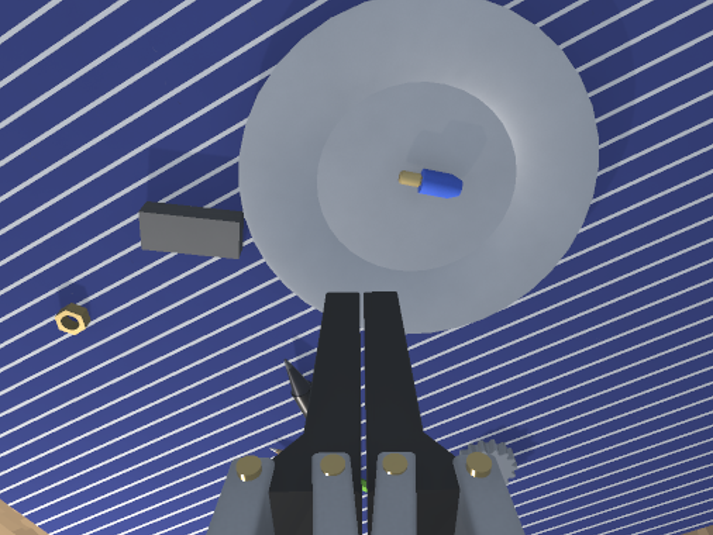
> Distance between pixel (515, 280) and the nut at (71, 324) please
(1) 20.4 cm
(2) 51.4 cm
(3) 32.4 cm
3
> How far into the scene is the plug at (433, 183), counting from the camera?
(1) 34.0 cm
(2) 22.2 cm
1
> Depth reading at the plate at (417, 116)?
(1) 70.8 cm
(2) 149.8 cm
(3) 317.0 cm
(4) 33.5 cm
4
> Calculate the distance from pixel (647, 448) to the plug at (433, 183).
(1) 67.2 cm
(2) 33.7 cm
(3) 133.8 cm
2
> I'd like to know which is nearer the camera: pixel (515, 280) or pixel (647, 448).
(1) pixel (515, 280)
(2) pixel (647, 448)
1
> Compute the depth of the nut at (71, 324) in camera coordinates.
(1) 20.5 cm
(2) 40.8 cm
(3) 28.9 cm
2
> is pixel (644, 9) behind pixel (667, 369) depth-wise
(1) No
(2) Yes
1
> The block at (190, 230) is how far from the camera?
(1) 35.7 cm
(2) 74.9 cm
1
